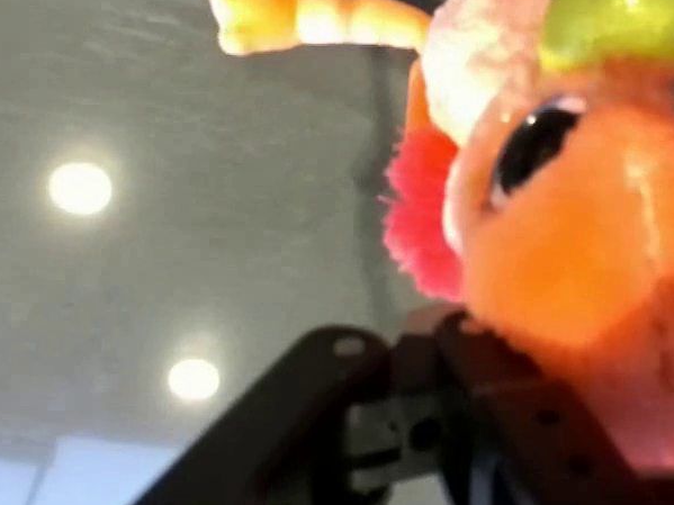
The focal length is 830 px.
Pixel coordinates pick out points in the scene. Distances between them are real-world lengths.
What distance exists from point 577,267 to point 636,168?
0.017 m

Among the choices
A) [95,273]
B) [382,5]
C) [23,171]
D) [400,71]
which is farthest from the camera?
[95,273]

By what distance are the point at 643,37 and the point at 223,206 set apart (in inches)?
8.79

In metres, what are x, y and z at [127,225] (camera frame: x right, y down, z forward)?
(-0.079, -0.011, 0.335)

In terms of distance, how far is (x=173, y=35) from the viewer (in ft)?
0.953

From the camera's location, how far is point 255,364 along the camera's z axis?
1.235 ft

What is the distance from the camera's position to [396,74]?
29.7 cm

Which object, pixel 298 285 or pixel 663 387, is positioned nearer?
pixel 663 387

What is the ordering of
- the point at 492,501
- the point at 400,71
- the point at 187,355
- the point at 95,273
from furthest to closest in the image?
1. the point at 187,355
2. the point at 95,273
3. the point at 400,71
4. the point at 492,501

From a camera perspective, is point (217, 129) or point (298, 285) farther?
point (298, 285)

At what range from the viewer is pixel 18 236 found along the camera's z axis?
0.337m

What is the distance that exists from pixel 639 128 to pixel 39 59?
0.235 metres

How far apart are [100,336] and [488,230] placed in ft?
0.885

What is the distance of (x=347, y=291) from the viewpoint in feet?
1.159

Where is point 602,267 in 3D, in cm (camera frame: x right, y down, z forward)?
(3.7, 0.2, 11.3)

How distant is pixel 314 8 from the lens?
0.271 m

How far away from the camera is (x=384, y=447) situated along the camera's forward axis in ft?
0.383

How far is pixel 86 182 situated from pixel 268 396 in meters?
0.233

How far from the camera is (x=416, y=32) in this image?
269mm

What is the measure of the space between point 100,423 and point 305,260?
0.127 m

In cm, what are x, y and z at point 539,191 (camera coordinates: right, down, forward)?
(3.0, -0.9, 12.1)

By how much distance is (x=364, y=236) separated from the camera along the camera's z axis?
33.8 centimetres

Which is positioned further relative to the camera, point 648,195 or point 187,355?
point 187,355
